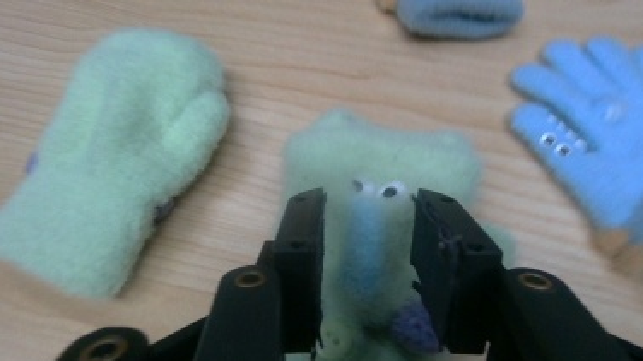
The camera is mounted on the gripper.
(1) If this photo were turned upside down, would the blue monster-face glove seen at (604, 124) show up to the left or right of the plain green mitten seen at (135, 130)?
Solution: Left.
(2) If the wrist camera were aimed at the blue monster-face glove, which way should it pan to aim at the plain green mitten, left or right?
Solution: Left.
